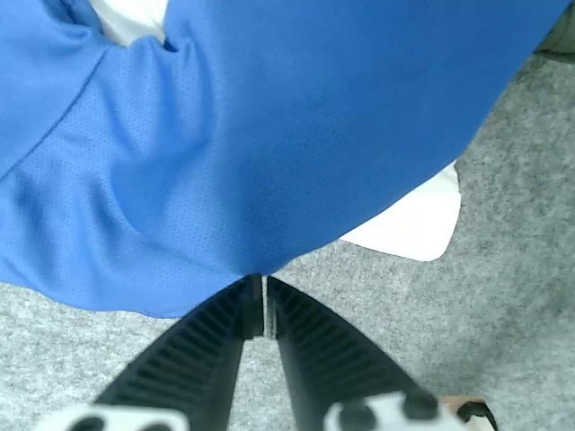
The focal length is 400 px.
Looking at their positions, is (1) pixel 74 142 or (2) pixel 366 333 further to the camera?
(2) pixel 366 333

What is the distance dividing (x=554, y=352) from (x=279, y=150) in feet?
0.752

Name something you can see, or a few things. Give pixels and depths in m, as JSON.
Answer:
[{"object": "blue shirt", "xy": [269, 136], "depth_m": 0.108}]

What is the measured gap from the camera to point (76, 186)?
149mm

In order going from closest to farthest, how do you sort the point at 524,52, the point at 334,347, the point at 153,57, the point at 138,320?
the point at 334,347
the point at 153,57
the point at 524,52
the point at 138,320

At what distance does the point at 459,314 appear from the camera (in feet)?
0.747

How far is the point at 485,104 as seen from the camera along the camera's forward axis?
140 millimetres

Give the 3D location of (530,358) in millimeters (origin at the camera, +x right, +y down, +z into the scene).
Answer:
(145, 85, 242)

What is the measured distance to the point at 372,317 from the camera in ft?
0.738

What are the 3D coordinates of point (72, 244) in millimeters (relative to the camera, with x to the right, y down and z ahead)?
(-80, 11, 153)

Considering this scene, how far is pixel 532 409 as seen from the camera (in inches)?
10.14

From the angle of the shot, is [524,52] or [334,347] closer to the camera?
[334,347]

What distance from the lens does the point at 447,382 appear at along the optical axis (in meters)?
0.245

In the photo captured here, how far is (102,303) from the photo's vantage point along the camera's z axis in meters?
0.158

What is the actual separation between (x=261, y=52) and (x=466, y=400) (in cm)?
24.7

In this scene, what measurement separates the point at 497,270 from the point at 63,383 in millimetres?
257

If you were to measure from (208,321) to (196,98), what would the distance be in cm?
5.9

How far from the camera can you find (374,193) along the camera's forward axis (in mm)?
128
